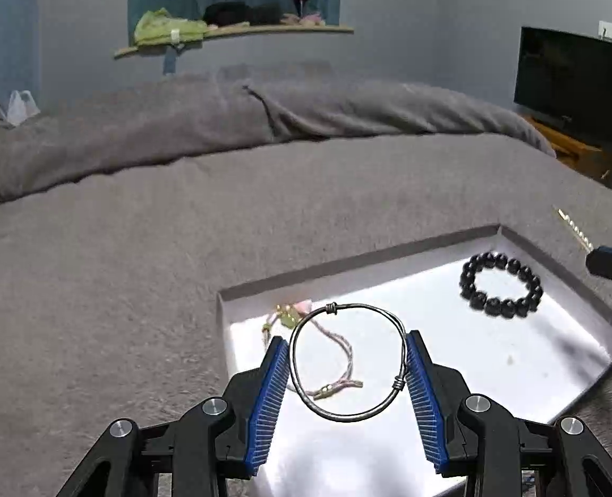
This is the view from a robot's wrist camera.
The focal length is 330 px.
* **larger camera distance pixel (405, 223) or pixel (506, 400):** pixel (405, 223)
* **distance from camera to pixel (113, 380):** 218mm
* **farther item, pixel (109, 306) vs pixel (331, 475):** pixel (109, 306)
* **pixel (214, 228) depth:** 401mm
* **depth reading for pixel (110, 162):** 616mm
